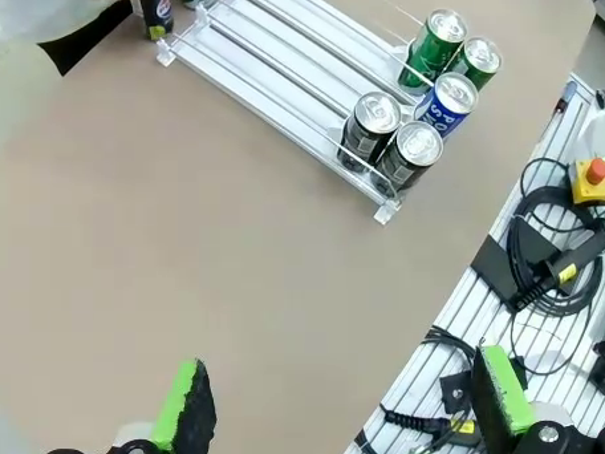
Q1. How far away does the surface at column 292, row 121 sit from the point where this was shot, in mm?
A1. I'd say 608 mm.

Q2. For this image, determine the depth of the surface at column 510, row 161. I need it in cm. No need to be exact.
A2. 65 cm from the camera.

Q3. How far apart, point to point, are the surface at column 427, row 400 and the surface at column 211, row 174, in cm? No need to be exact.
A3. I'd say 47 cm.

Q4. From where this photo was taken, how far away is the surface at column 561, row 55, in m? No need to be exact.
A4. Around 0.72 m.

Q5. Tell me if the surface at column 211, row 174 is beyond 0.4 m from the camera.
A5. yes

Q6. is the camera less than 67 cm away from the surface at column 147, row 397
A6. yes

